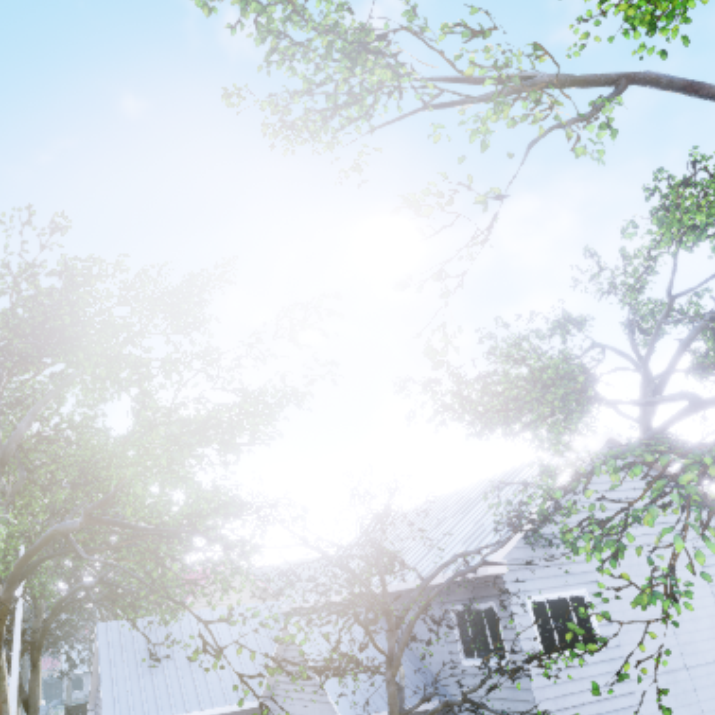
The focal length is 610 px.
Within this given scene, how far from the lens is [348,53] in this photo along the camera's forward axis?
9804mm

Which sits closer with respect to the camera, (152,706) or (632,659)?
(632,659)

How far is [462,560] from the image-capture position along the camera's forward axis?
55.3 feet

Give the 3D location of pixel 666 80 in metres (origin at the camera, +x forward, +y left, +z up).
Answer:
(8.59, -4.13, 3.84)

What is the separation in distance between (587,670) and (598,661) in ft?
1.48

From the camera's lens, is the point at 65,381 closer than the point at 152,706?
Yes

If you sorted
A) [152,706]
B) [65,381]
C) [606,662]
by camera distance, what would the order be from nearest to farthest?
[65,381] → [606,662] → [152,706]

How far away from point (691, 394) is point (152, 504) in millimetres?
10244

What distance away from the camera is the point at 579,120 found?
8.55m

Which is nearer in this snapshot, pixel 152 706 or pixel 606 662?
pixel 606 662

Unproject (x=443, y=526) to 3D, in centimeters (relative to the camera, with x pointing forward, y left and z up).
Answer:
(2160, -271, -562)

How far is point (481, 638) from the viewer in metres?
16.4

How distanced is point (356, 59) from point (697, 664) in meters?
17.3

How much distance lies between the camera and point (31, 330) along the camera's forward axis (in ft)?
36.7

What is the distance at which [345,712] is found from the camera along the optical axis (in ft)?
53.5

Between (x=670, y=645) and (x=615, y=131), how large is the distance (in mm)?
15834

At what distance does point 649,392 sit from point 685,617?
21.5m

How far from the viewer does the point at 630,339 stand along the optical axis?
38.8 meters

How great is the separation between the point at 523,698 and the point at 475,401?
25.4ft

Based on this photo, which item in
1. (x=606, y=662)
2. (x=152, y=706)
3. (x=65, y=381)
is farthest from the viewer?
(x=152, y=706)

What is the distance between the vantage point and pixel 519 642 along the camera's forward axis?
15440mm

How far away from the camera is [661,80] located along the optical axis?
8602 millimetres

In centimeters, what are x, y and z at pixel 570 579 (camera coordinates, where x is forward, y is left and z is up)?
(1685, -528, -560)
